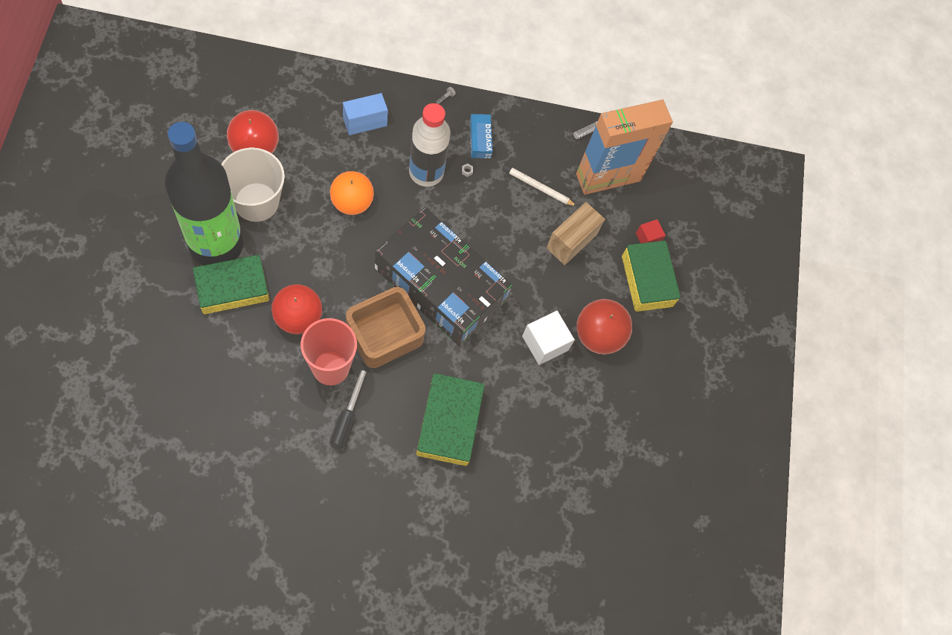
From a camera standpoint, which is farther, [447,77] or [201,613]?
[447,77]

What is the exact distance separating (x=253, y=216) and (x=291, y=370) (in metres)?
0.23

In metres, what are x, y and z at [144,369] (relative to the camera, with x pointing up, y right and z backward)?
(-0.070, -0.446, -1.360)

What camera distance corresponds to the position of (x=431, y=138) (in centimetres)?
138.5

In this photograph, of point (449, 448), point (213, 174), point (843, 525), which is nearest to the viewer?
point (213, 174)

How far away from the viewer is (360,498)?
4.364ft

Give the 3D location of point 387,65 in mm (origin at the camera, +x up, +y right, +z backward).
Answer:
(577, -201, -2310)

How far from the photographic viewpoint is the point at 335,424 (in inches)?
53.15

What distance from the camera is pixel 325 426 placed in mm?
1359

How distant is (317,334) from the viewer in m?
1.33

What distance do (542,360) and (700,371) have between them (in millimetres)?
233

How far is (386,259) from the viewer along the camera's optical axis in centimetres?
138.6

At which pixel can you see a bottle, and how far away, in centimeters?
(201, 200), 124.2 centimeters

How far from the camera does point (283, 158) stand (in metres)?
1.49

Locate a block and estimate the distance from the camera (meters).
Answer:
[650, 232], 1.484 meters

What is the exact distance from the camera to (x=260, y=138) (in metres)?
1.43

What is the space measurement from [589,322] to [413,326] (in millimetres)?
245

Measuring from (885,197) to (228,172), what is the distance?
5.199 ft

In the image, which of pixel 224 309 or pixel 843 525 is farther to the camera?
pixel 843 525
